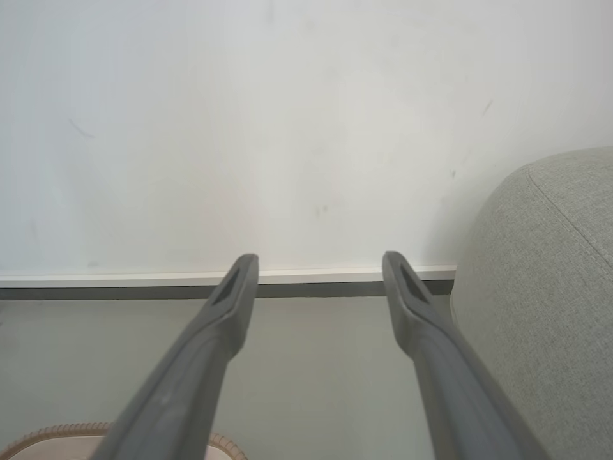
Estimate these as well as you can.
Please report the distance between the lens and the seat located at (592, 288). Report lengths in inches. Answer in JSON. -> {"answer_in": 7}
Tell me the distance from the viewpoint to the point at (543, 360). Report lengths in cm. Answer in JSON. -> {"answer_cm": 20}
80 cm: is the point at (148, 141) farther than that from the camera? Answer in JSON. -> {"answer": false}
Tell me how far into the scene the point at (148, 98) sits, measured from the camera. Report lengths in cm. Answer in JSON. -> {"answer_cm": 44}
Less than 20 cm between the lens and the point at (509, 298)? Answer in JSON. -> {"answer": false}
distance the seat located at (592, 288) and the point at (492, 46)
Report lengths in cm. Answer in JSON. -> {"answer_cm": 29}
